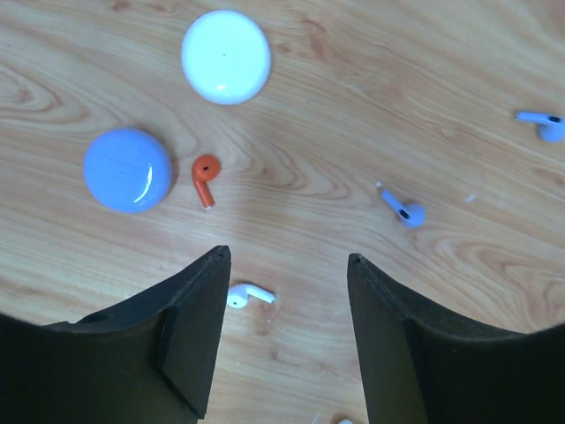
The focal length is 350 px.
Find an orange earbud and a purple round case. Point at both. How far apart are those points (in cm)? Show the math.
Orange earbud: pixel (204, 180), depth ≈ 21.2 cm
Purple round case: pixel (126, 169), depth ≈ 19.4 cm
Difference across the image ≈ 4.0 cm
Depth difference = 21.2 − 19.4 = 1.8 cm
Total distance = √(difference across the image² + depth difference²) = √(4.0² + 1.8²) = 4.4 cm
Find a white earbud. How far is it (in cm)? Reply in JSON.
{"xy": [239, 295], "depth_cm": 22.3}
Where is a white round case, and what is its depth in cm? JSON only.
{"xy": [227, 56], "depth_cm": 18.7}
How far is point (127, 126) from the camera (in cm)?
20.9
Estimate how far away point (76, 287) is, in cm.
22.7
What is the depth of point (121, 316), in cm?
7.5
